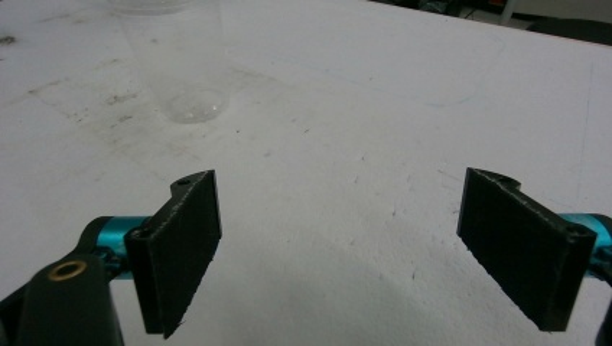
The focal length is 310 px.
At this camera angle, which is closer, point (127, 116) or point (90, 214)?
point (90, 214)

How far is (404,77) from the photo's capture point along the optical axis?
0.26 m

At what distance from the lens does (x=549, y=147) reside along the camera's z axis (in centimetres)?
18.9

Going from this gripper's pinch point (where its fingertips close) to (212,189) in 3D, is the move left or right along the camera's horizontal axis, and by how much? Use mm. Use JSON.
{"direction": "left", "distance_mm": 38}

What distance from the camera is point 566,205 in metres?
0.16

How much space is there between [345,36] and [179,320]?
0.31 meters

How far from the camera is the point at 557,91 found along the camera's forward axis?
238 mm

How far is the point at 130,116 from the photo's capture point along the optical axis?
8.58 inches

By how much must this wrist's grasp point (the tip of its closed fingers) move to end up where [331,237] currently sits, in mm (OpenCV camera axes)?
(3, 23, 33)

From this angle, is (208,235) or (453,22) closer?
(208,235)

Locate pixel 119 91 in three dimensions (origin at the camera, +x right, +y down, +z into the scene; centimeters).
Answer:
(-14.6, -6.3, 24.3)

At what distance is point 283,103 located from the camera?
0.750 feet

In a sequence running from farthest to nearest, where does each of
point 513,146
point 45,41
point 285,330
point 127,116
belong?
1. point 45,41
2. point 127,116
3. point 513,146
4. point 285,330

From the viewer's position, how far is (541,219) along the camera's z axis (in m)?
0.07

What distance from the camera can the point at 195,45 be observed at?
184mm

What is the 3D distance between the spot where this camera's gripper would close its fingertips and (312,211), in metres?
0.05

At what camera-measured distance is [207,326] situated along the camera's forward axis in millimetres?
117

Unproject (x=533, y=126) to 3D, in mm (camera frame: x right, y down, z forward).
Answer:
(150, -31, 205)

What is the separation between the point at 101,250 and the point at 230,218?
8.4 centimetres

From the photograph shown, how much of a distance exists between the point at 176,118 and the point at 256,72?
85 millimetres

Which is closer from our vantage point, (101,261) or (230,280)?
(101,261)

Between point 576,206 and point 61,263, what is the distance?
0.21 metres

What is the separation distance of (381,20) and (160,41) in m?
0.26

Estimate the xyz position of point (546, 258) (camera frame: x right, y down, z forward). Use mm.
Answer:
(53, 19, 68)

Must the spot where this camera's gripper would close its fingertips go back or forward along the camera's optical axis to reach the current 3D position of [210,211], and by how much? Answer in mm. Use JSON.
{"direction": "back", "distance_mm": 17}

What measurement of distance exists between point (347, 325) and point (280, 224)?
54 millimetres

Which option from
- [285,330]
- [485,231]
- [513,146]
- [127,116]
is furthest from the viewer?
[127,116]
